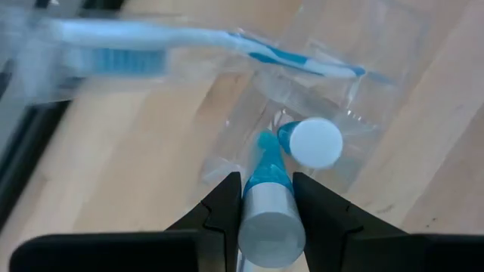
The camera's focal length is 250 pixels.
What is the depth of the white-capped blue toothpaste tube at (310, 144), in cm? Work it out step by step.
Actual span ≈ 2.1 cm
Endpoints: (306, 118), (315, 169)
Span in the image = √((315 − 306)² + (169 − 118)²) = 52 px
Depth = focal length × actual span / span in the image = 250 × 2.1 / 52 = 10.1 cm
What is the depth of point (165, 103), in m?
0.210
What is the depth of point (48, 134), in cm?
22.4
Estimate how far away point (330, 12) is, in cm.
18.9
